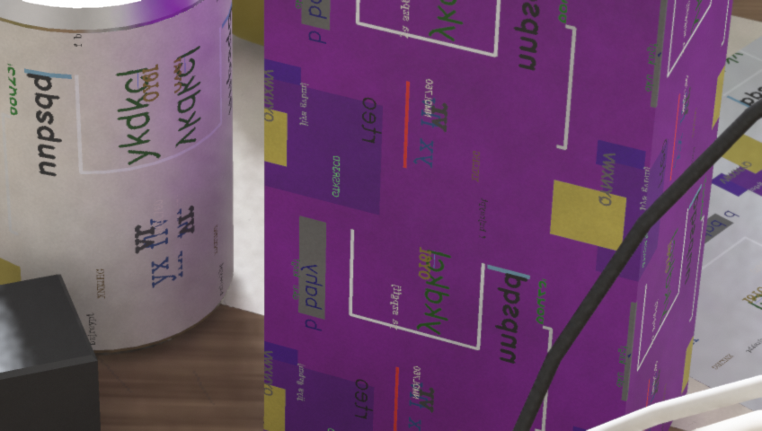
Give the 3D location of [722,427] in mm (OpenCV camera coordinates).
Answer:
(63, 39, 513)

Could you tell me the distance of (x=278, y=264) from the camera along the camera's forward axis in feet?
2.242

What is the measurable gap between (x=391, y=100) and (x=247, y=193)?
175mm

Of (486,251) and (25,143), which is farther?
(25,143)

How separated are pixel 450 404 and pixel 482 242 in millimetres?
52

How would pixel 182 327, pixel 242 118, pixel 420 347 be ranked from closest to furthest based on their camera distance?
1. pixel 420 347
2. pixel 182 327
3. pixel 242 118

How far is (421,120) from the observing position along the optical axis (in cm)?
64.2

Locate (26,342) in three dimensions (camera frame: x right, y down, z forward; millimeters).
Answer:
(-89, 32, 692)

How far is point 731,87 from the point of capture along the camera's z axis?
0.863 m

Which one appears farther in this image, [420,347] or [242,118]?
[242,118]

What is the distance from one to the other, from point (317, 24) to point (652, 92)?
0.081 meters

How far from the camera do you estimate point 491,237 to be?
2.142 feet

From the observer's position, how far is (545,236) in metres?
0.647

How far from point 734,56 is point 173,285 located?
0.752ft

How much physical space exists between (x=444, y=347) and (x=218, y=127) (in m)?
0.094

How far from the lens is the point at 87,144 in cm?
70.2

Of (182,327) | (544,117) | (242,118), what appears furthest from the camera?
(242,118)

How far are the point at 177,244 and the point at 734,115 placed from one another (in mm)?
205

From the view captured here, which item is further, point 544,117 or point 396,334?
point 396,334

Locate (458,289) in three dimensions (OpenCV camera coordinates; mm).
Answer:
(19, 18, 665)

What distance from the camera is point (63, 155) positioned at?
70.5 centimetres

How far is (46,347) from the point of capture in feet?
2.264

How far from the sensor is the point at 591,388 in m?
0.666
